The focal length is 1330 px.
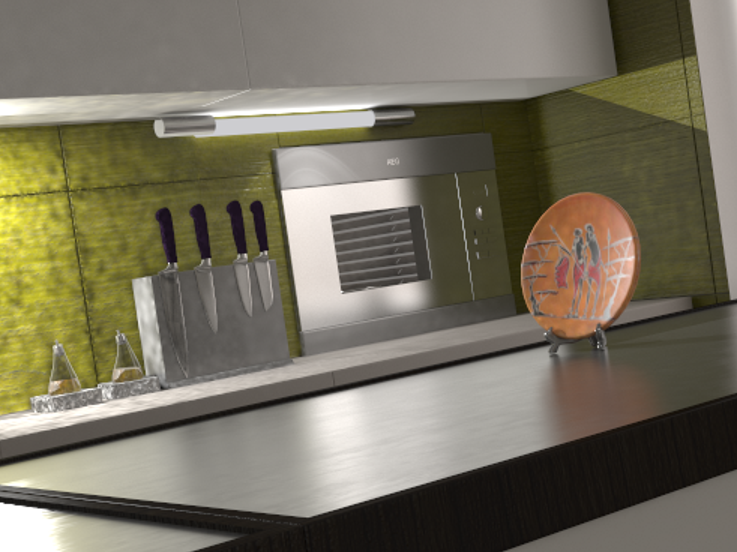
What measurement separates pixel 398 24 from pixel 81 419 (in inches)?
43.2

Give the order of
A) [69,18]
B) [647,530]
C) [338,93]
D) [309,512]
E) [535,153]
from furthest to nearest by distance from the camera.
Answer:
1. [535,153]
2. [338,93]
3. [69,18]
4. [647,530]
5. [309,512]

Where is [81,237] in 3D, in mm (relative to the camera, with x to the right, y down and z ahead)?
(-571, -76, 2673)

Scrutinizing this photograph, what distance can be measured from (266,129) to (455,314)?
2.23ft

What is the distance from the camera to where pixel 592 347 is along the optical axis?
166 cm

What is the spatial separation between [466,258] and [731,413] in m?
2.29

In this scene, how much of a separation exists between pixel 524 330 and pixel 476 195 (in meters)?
0.64

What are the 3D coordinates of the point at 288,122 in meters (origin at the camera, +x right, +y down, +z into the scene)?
(-0.18, -0.34, 2.96)

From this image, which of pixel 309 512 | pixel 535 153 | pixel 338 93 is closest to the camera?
pixel 309 512

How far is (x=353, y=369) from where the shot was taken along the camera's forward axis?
8.14ft

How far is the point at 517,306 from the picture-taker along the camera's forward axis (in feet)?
11.1

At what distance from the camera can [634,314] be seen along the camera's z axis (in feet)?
9.76

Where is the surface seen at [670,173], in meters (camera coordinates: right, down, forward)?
(0.71, -0.24, 3.13)

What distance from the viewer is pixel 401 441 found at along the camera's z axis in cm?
106

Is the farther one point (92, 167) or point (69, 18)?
point (92, 167)

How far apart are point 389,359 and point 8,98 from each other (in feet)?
2.75

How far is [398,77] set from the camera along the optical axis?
278 centimetres

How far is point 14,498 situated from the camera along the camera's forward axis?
104cm

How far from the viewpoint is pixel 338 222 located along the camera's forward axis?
3052mm

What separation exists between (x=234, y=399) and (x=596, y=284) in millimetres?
890

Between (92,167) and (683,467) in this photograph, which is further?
(92,167)

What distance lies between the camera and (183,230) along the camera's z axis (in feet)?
9.24

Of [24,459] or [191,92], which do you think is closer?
[24,459]
